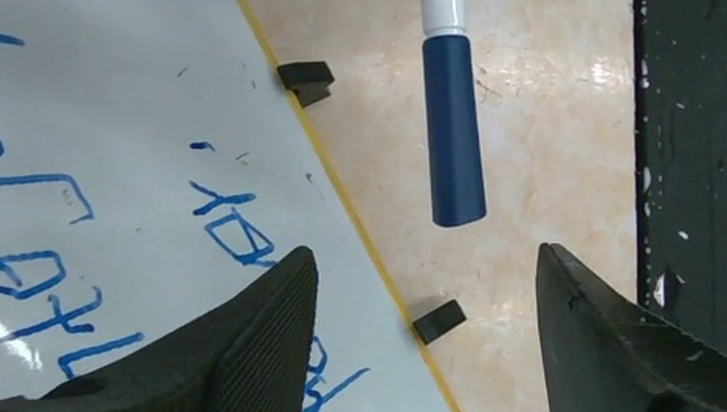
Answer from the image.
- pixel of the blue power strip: blue power strip not found
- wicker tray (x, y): wicker tray not found
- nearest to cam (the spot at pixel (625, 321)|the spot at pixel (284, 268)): the spot at pixel (625, 321)
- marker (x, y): (445, 36)
